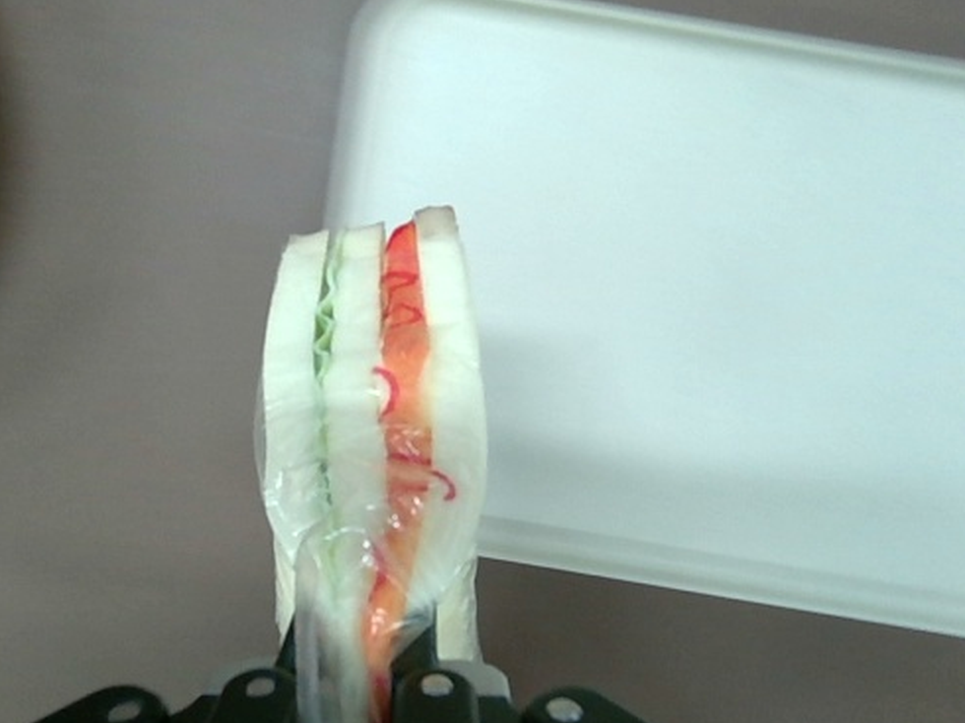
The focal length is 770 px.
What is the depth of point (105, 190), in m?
0.371
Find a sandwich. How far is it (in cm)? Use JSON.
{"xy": [377, 430], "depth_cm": 13.4}
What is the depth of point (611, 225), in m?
0.362
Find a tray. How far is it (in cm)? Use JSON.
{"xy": [739, 274], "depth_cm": 36.3}
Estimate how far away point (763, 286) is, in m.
0.363
